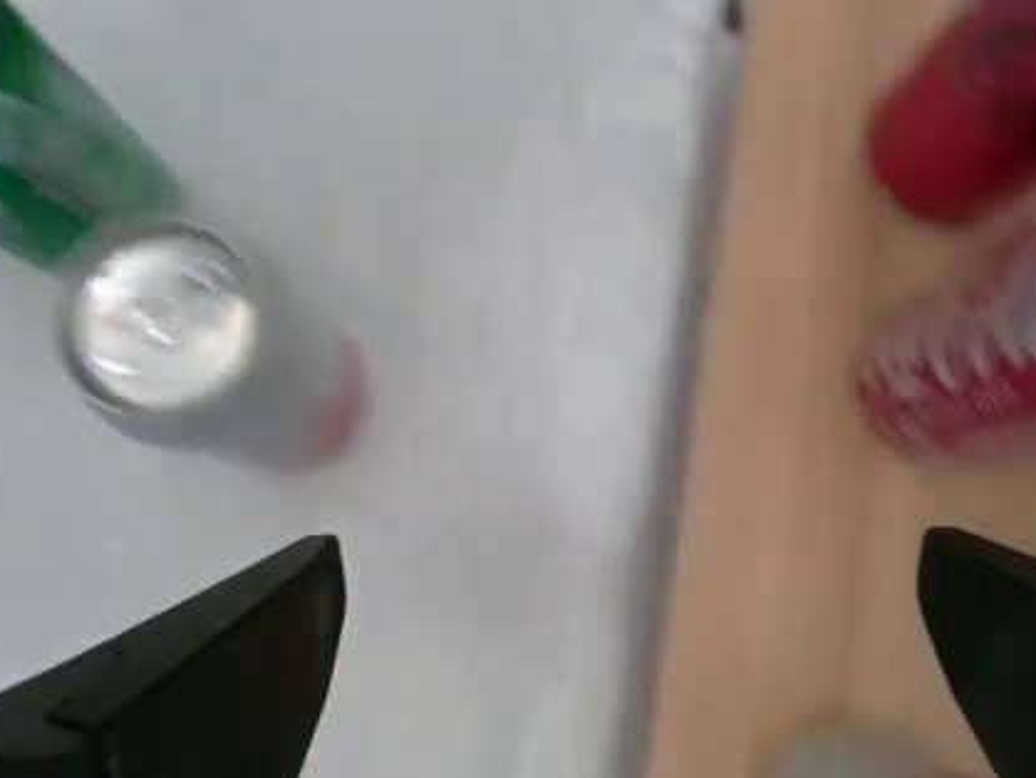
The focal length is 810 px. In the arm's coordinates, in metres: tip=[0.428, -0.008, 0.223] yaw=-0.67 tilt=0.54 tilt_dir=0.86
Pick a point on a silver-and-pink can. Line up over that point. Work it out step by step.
Silver-and-pink can: at (172, 335)
Where the gripper would land: (564, 590)
Error right in the image ≈ -0.111 m
Error up in the image ≈ 0.065 m
Image right, in the arm's axes = (cos(yaw), sin(yaw)) = (cos(-0.67), sin(-0.67)) = (0.784, -0.621)
Image up, in the arm's axes = (-sin(yaw), cos(yaw)) = (0.621, 0.784)
Move = error right × image right + error up × image up = -0.111 × (0.784, -0.621) + 0.065 × (0.621, 0.784) = (-0.047, 0.120) m
Target = tip + move = (0.428, -0.008) + (-0.047, 0.120) = (0.381, 0.112) m
Length of the move = √((-0.047)² + 0.120²) = 0.129 m
Already lined up (within 0.02 m)? 0.129 ≥ 0.02, so no
